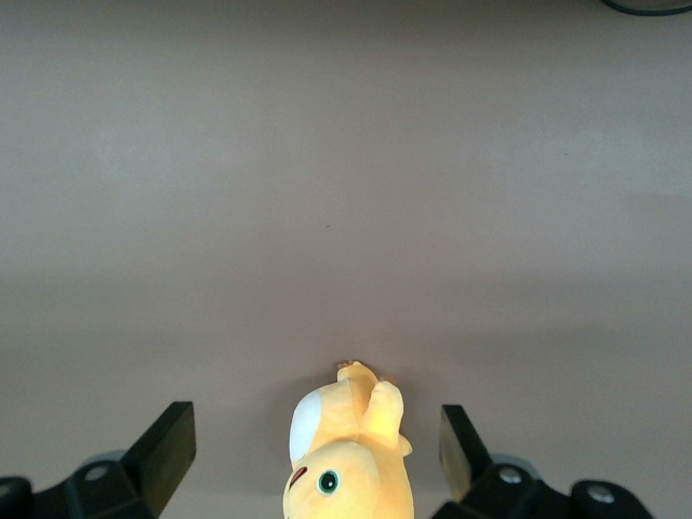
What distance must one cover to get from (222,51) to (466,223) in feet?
1.16

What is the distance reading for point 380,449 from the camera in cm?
42.8

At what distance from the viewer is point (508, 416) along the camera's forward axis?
0.55 m

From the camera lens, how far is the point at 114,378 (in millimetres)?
558

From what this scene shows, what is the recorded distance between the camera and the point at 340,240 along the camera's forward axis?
1.736ft

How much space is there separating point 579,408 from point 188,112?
611 mm

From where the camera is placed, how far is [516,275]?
0.53 metres

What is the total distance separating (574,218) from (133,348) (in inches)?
22.64

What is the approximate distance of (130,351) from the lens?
55.3cm

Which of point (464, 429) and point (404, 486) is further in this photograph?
point (404, 486)

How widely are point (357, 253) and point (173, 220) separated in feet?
0.76

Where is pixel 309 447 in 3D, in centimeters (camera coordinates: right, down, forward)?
(-4.6, 20.5, 46.2)

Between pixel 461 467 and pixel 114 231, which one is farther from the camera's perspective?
pixel 114 231

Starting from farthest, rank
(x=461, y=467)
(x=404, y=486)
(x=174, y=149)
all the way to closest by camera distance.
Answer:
1. (x=174, y=149)
2. (x=404, y=486)
3. (x=461, y=467)

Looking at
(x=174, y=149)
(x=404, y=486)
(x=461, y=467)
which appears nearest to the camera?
(x=461, y=467)

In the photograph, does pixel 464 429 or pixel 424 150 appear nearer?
pixel 464 429

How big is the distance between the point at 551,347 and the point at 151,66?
595 millimetres

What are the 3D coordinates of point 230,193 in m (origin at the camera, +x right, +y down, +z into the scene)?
(-0.149, -0.078, 0.524)

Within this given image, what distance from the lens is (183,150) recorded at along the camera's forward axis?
521 mm

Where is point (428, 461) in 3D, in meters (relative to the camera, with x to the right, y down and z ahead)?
(0.102, 0.276, 0.580)

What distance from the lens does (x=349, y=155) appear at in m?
0.52

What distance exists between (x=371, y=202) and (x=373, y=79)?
0.475 ft

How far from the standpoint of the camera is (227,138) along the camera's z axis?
51.8cm
